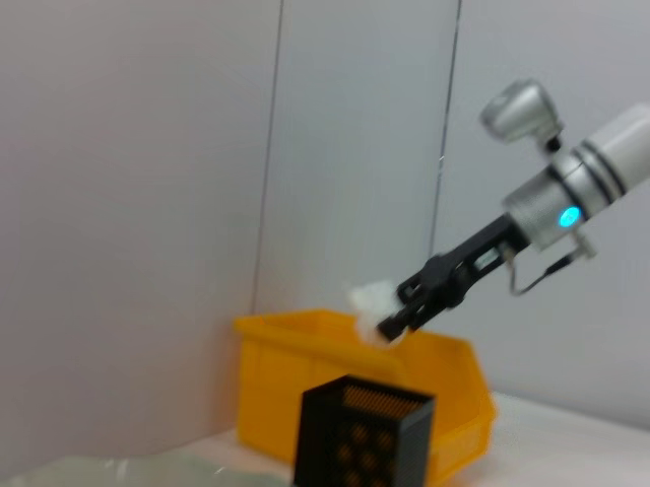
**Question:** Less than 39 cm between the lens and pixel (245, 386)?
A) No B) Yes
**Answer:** A

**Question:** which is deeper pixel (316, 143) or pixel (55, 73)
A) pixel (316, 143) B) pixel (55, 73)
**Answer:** A

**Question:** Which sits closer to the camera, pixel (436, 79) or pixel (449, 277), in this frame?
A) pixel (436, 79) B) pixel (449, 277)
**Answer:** B

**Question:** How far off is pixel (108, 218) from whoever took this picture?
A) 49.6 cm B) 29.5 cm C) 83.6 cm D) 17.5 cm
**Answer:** A

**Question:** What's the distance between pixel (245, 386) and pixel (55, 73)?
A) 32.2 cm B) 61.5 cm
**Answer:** A

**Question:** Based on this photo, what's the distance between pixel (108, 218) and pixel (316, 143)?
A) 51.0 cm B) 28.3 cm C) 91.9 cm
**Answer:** B

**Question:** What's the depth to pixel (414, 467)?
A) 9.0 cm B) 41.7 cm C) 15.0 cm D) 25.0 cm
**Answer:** B

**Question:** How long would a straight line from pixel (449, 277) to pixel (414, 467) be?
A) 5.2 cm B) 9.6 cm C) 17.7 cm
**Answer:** C

